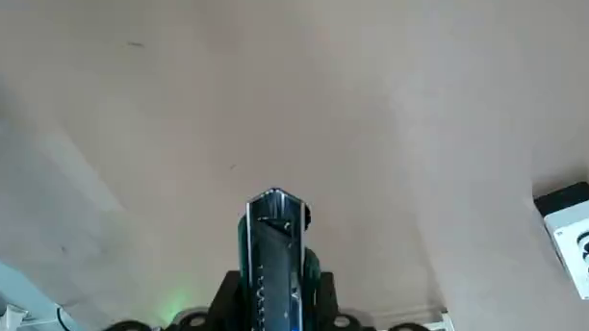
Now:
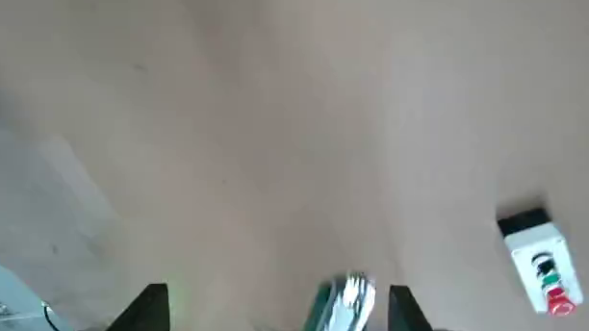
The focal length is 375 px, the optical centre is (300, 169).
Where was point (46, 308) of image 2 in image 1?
[59, 312]
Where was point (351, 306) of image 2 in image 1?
moved
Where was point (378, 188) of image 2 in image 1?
[400, 168]
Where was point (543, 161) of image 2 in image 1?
[586, 128]
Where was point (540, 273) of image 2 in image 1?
[587, 255]
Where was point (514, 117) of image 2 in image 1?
[552, 79]
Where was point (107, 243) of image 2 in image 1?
[115, 242]
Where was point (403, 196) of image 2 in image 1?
[428, 176]
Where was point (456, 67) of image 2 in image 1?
[484, 25]
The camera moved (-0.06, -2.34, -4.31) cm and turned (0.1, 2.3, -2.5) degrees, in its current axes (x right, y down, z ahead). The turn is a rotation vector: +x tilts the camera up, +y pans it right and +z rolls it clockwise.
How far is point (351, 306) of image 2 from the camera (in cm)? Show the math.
Same point in image 1: it moved, so can't triangulate
Depth ≈ 18.0 cm
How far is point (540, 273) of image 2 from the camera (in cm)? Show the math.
Same point in image 1: (587, 255)
Lens distortion: small
With the camera's turn undone = (587, 255) rotated by (-0.1, -2.3, 2.5) degrees = (560, 265)
Parallax in x = 560 - 540 = 20 px
Pixels from centre = 560 - 300 = 260 px
Depth = (focal length × move right - pixels from centre × move ahead) / parallax = (375 × (-0.06) - 260 × (-4.31)) / 20 = (-22.5 - (-1120.6)) / 20 = 1098.1 / 20 = 54.9 cm
